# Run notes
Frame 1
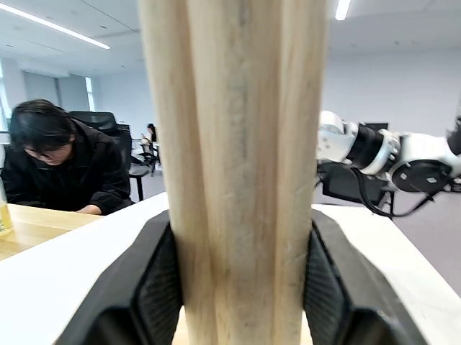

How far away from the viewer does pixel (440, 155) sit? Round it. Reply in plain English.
About 0.27 m.
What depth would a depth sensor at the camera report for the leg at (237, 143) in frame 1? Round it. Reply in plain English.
About 0.06 m.
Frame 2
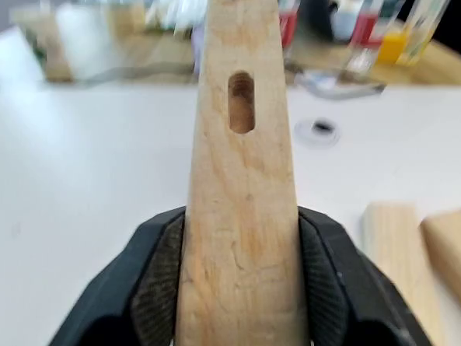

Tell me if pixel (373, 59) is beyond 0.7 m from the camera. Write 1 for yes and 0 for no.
0
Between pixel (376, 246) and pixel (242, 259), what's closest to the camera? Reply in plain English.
Looks like pixel (242, 259).
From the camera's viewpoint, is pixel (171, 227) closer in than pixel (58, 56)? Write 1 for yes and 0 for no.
1
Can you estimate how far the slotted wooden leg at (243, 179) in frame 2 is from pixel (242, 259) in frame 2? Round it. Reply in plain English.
Roughly 0.03 m.
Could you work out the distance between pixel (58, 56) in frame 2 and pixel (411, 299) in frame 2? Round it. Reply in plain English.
roughly 0.68 m
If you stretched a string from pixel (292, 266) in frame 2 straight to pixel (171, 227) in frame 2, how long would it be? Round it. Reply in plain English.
About 0.04 m apart.
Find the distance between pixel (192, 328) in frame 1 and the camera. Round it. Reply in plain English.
0.08 m or so.
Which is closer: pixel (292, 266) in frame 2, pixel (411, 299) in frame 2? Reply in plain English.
Pixel (292, 266) in frame 2 is in front.
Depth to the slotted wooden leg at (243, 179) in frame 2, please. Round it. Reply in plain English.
Approximately 0.09 m.
